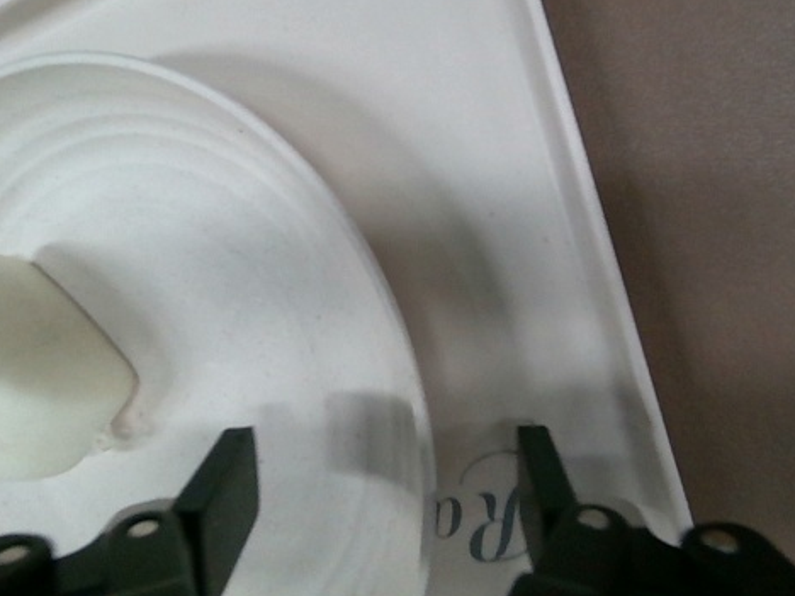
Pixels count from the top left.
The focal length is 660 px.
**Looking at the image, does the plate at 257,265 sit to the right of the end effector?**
no

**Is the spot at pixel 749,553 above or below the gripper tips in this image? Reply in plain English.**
The spot at pixel 749,553 appears below the gripper tips in the image.

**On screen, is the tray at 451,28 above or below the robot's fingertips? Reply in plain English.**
The tray at 451,28 appears above the robot's fingertips in the image.

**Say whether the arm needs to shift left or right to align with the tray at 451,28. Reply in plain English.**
The tray at 451,28 is positioned to the gripper's right.

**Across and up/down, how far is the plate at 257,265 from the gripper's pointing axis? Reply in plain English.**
The alignment correction needed for the plate at 257,265 in the gripper frame is 3.5 cm left and 4.5 cm up.

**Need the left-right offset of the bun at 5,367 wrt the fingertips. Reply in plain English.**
Seen from the wrist camera, the bun at 5,367 is offset from the fingertips by 9.5 cm left.

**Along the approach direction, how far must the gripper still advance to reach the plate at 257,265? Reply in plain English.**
The axial distance from the jaws to the plate at 257,265 is 1.6 cm.

